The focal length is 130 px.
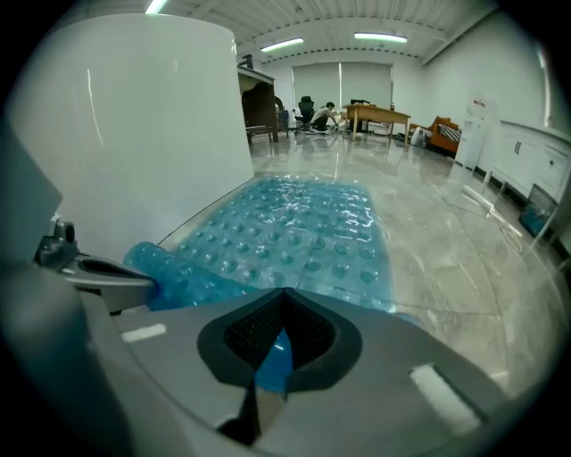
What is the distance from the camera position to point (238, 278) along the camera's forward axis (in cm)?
18.7

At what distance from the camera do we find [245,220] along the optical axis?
29.5 cm

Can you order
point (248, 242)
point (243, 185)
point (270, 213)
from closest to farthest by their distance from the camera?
point (248, 242), point (270, 213), point (243, 185)

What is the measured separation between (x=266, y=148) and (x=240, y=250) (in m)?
1.182

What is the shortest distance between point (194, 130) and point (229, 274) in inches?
14.34

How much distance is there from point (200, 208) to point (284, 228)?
266 mm

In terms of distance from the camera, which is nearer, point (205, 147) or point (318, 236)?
point (318, 236)

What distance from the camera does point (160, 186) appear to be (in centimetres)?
24.3

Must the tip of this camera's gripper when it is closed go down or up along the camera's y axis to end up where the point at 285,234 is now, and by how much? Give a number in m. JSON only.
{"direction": "up", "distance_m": 0.039}

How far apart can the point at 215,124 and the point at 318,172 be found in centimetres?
39.4

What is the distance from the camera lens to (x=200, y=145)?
0.990 feet

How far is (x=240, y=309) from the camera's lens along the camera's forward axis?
73 millimetres

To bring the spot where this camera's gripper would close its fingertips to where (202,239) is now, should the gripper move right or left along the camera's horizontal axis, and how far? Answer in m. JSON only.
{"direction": "left", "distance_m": 0.164}

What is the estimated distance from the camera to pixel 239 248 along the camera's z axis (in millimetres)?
233

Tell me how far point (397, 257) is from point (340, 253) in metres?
0.100

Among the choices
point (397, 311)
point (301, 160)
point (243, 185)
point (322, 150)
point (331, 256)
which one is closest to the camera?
point (397, 311)

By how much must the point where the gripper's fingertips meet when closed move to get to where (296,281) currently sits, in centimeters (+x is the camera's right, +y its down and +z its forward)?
(2.4, 2.2, 7.0)

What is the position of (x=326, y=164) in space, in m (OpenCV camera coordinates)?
(0.201, -0.291, 0.585)

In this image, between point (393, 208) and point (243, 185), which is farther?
point (243, 185)

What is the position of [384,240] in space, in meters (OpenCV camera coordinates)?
(0.181, 0.025, 0.212)

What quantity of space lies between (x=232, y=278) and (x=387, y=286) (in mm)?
222

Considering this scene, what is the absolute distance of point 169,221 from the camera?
0.924 feet

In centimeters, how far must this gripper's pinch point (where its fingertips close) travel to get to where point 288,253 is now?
11.0

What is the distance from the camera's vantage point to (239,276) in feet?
0.624

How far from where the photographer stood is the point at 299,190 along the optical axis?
38.4cm

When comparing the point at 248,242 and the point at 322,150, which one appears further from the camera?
the point at 322,150

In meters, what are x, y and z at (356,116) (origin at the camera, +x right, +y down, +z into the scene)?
(0.858, -1.309, 1.230)
